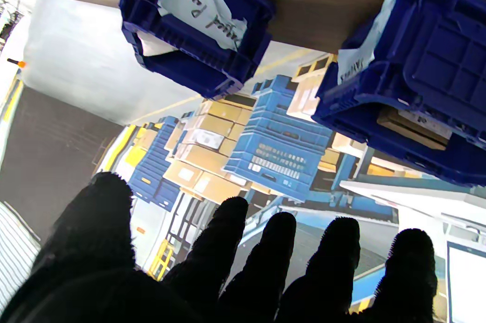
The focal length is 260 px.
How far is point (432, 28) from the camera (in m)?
0.237
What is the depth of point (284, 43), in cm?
51.1
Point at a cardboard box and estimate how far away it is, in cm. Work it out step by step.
Location: (411, 127)
Opposite edges: (381, 112), (447, 141)
Span in pixels = √((447 − 381)² + (141 − 112)²) = 72 px
Actual span ≈ 10.6 cm
Distance = focal length × actual span ÷ span in pixels = 260 × 10.6 ÷ 72 = 38.3 cm
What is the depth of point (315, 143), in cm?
52.4
